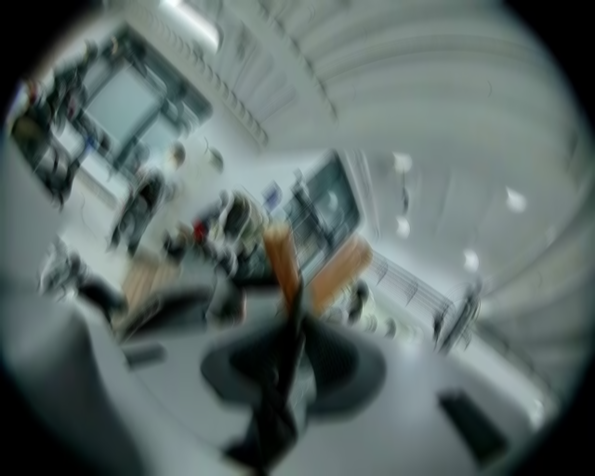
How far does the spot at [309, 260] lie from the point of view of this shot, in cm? 554 cm
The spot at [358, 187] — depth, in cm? 465 cm
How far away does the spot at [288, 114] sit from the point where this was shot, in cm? 148 cm
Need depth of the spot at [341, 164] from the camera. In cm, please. 420 cm
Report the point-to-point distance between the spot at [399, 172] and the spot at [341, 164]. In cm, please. 181 cm
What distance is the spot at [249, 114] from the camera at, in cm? 196 cm
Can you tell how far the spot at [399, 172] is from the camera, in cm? 329 cm
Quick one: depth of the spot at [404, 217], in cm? 438 cm
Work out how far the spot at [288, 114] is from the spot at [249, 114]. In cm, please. 108 cm
